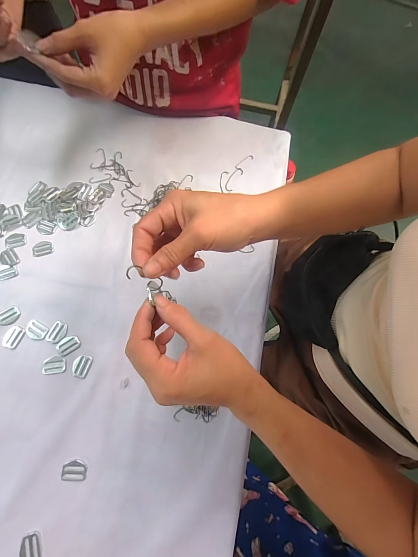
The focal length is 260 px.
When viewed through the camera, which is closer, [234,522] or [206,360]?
[206,360]

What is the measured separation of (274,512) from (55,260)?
0.666 metres

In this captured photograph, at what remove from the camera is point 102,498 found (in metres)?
0.332

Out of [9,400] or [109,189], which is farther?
[109,189]

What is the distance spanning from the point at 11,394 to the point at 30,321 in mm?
103

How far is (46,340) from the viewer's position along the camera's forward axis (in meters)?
0.391

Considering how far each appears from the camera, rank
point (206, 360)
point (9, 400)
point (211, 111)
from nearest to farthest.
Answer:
1. point (206, 360)
2. point (9, 400)
3. point (211, 111)

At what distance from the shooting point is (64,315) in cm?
40.1

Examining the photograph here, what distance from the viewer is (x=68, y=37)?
274mm

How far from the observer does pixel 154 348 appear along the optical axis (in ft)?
0.650

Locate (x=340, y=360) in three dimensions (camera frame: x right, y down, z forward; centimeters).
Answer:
(17.9, 11.2, 34.8)

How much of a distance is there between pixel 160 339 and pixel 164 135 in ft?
1.360

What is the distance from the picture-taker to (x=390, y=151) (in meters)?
0.289

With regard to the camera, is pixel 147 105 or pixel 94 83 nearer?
pixel 94 83

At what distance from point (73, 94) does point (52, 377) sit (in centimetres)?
37.8

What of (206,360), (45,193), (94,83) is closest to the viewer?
(206,360)

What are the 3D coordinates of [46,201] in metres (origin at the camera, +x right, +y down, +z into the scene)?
(-0.283, -0.134, 0.447)

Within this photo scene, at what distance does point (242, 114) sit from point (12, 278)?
1.108 m

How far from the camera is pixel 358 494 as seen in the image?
215 mm

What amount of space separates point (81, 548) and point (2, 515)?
0.111 m

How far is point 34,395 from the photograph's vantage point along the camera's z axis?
1.206ft

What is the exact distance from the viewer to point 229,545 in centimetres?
31.8

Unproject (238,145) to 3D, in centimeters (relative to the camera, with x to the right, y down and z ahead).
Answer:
(5.7, -25.9, 50.1)
